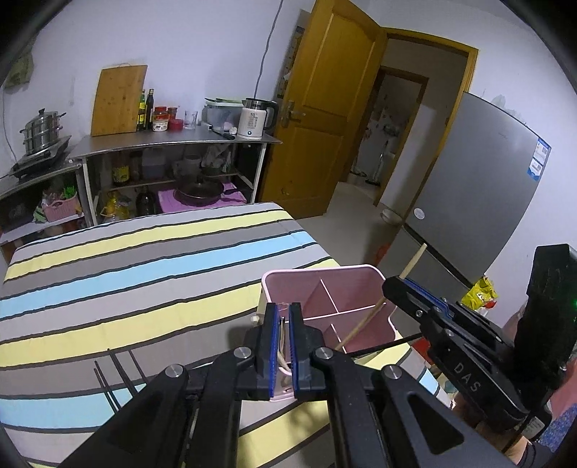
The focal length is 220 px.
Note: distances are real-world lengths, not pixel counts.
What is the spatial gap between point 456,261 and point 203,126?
1633 millimetres

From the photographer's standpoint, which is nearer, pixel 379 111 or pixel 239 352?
pixel 239 352

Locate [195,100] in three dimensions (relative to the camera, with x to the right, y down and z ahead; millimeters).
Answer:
(-588, -992, 1116)

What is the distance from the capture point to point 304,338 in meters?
0.088

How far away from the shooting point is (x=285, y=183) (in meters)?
1.621

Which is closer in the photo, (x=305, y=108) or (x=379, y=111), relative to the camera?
(x=305, y=108)

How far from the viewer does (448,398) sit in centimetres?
25.4

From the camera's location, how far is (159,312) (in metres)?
0.280

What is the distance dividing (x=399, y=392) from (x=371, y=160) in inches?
157.38

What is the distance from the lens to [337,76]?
117.0cm

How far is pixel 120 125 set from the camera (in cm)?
86.7

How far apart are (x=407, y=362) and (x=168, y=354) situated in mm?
377

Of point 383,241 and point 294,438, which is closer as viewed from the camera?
point 294,438

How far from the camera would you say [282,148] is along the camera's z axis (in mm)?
1378

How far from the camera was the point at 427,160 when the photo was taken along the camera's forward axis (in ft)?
7.003

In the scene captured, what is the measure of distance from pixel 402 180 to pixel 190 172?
249.8 centimetres

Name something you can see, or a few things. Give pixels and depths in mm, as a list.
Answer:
- striped tablecloth [144,270]: 327 mm
- pink divided utensil holder [360,288]: 271 mm

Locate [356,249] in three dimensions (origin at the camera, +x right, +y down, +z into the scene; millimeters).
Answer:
(619, -17, 1882)
